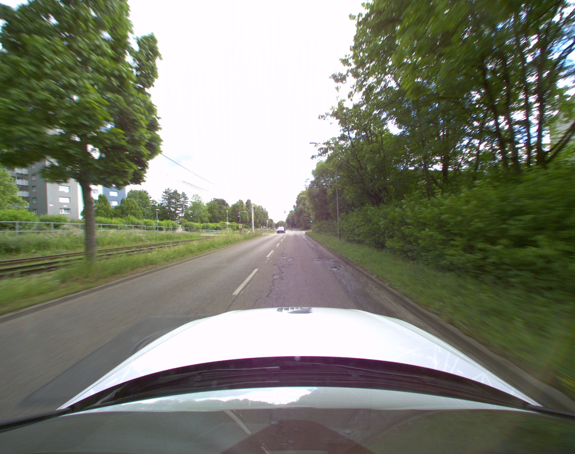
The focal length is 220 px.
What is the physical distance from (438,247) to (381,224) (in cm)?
320

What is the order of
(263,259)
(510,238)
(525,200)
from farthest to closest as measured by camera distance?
1. (263,259)
2. (510,238)
3. (525,200)

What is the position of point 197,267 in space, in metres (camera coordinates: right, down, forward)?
(-3.65, 1.60, 8.37)

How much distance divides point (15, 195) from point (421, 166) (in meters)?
44.9

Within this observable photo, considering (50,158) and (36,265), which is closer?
(50,158)

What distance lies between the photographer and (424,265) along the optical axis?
6027 millimetres

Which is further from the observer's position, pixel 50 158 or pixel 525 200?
pixel 50 158

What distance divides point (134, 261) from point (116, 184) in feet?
9.35

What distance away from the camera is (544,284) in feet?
11.1

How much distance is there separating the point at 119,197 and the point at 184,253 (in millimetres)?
70061

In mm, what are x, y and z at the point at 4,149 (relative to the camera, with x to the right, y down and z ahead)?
(-6551, -1714, 4904)

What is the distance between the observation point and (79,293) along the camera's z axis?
16.3 ft

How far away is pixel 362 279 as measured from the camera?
6.08 meters

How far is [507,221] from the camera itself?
163 inches

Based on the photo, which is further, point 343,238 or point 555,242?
point 343,238

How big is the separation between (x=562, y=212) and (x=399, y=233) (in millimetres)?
4373

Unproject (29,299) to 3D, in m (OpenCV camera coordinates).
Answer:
(-5.34, 1.48, 4.39)

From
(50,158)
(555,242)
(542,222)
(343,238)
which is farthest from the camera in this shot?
(343,238)

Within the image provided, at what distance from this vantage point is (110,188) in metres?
8.16

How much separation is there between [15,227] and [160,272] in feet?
59.6

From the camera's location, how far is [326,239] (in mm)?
17931

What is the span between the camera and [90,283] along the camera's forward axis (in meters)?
5.69

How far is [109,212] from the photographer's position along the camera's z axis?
2002 inches
